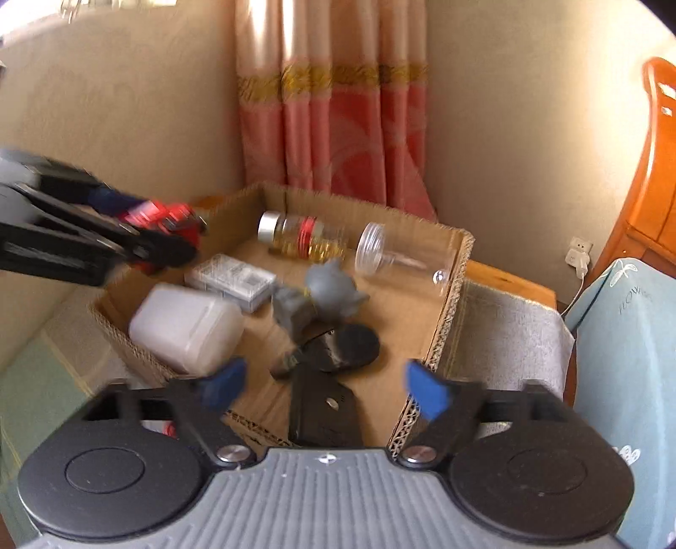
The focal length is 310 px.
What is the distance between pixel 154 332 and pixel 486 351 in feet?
0.948

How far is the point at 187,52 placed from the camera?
1.135 ft

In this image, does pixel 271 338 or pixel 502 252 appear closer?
pixel 271 338

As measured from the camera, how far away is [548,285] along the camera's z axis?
0.952 metres

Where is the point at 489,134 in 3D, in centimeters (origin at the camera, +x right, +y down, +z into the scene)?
(48.1, -46.4, 77.1)

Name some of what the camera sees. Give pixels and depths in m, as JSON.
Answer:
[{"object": "cardboard box", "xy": [415, 324], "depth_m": 0.273}, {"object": "capsule bottle", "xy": [302, 237], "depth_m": 0.313}]

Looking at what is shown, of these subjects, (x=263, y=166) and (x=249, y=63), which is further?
(x=263, y=166)

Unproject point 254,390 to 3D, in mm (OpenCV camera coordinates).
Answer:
(-56, 77, 226)

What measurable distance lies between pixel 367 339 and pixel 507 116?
0.870 meters

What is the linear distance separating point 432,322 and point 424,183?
827 millimetres

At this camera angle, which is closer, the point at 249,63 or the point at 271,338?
the point at 271,338

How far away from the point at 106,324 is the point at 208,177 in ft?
1.288

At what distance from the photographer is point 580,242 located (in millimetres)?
800

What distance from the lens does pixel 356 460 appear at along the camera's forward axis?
5.6cm

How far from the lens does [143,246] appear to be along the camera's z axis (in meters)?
0.125

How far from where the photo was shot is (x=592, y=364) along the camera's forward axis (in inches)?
22.58

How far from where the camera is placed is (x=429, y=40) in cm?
66.4

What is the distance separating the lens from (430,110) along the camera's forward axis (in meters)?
0.808
